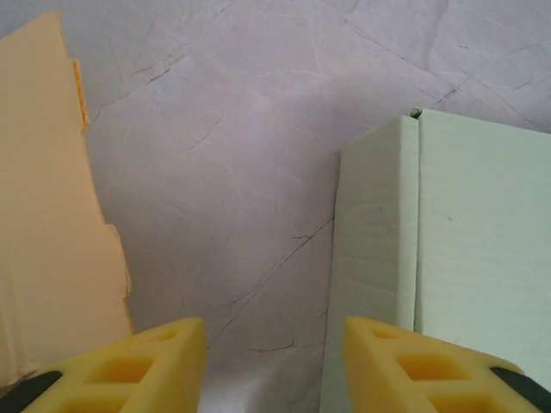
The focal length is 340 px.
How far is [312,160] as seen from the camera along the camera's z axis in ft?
0.430

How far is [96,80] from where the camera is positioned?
114 mm

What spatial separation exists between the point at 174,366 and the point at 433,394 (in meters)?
0.048

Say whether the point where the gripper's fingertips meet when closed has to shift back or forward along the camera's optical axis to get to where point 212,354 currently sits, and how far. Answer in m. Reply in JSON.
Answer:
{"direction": "forward", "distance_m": 0.022}

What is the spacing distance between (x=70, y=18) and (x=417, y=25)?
5.52 inches

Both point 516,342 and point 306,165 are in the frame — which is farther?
point 306,165

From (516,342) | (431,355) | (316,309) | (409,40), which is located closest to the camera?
(431,355)

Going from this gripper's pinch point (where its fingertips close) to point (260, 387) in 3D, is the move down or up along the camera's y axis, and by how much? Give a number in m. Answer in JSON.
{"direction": "down", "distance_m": 0.028}

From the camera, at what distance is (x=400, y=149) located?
9.4 centimetres

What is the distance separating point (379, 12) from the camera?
14.5 cm

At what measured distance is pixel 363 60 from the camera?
141mm

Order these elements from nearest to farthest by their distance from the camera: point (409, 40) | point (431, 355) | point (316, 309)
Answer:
point (431, 355), point (316, 309), point (409, 40)

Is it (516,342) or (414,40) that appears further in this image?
(414,40)

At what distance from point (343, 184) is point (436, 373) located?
71 millimetres

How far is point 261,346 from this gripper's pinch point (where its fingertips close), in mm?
30

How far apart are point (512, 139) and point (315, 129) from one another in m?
0.066

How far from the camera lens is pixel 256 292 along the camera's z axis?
12.1cm

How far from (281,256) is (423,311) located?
51mm

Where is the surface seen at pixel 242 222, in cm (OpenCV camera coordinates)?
(-1.0, 0.5, 12.2)

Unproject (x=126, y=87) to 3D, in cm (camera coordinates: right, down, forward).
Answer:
(-5.0, -4.2, 11.7)

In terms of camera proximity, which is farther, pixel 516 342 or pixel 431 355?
pixel 516 342

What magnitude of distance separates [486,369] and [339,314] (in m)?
0.058

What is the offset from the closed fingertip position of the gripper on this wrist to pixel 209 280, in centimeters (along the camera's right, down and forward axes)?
(-2.2, -1.0, 2.4)

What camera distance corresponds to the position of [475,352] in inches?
2.70

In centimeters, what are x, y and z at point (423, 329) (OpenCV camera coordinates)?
(4.0, 3.2, 8.8)

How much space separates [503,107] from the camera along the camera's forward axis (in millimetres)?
157

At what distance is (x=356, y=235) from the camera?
4.42 inches
